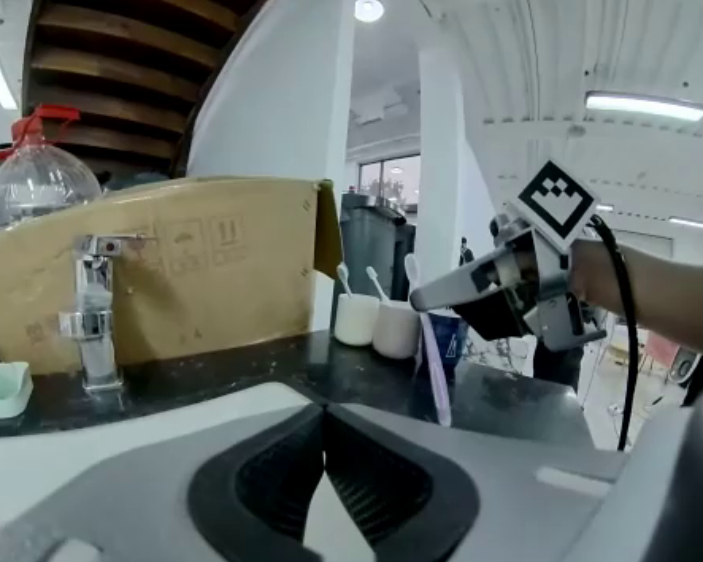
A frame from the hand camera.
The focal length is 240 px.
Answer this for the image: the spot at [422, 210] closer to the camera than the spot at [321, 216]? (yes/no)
No.

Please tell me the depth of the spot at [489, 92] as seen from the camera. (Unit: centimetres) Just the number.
230

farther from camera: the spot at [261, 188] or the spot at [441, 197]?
spot at [441, 197]

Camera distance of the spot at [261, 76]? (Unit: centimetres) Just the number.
106

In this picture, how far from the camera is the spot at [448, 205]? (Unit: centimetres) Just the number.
136

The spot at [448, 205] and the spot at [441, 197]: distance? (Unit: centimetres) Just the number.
6

